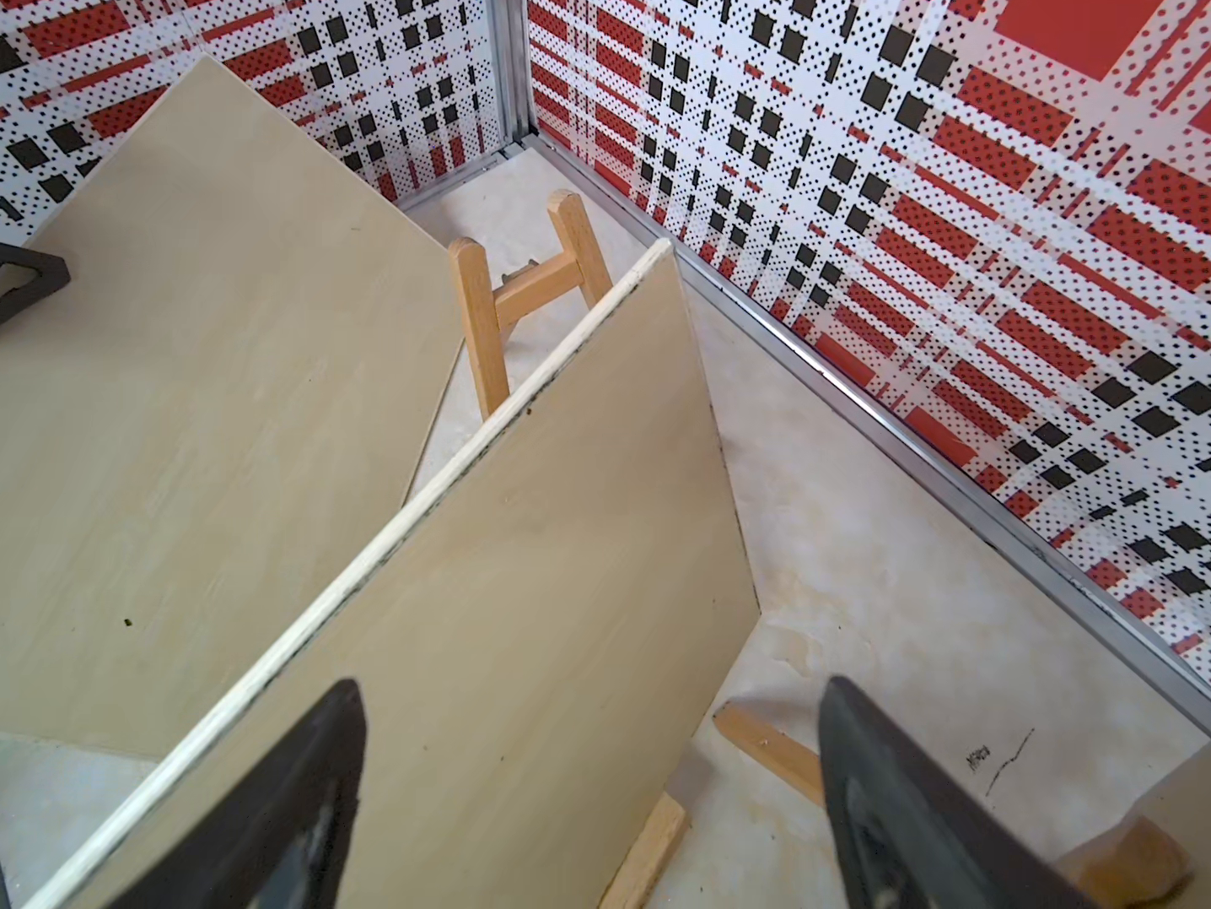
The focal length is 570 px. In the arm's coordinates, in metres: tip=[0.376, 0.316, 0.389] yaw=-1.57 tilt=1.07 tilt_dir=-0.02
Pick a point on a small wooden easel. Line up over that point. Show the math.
Small wooden easel: at (535, 284)
Spot straight below the gripper: (562, 778)
Error right in the picture ≈ -0.027 m
Error up in the picture ≈ 0.246 m
Picture right, in the arm's axes = (cos(yaw), sin(yaw)) = (cos(-1.57), sin(-1.57)) = (0.001, -1.000)
Picture up, in the arm's axes = (-sin(yaw), cos(yaw)) = (1.000, 0.001)
Move = error right * picture right + error up * picture up = -0.027 * (0.001, -1.000) + 0.246 * (1.000, 0.001) = (0.246, 0.027) m
Goal = tip + move = (0.376, 0.316) + (0.246, 0.027) = (0.622, 0.343) m
Distance to move = sqrt(0.246^2 + 0.027^2) = 0.247 m
Already lined up (within 0.02 m)? 0.247 >= 0.02, so no
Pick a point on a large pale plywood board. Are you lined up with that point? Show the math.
Large pale plywood board: at (152, 460)
Spot straight below the gripper: (562, 778)
Error right in the picture ≈ -0.288 m
Error up in the picture ≈ 0.170 m
Picture right, in the arm's axes = (cos(yaw), sin(yaw)) = (cos(-1.57), sin(-1.57)) = (0.001, -1.000)
Picture up, in the arm's axes = (-sin(yaw), cos(yaw)) = (1.000, 0.001)
Move = error right * picture right + error up * picture up = -0.288 * (0.001, -1.000) + 0.170 * (1.000, 0.001) = (0.170, 0.288) m
Goal = tip + move = (0.376, 0.316) + (0.170, 0.288) = (0.546, 0.604) m
Distance to move = sqrt(0.170^2 + 0.288^2) = 0.334 m
Lined up (within 0.02 m)? 0.334 >= 0.02, so no
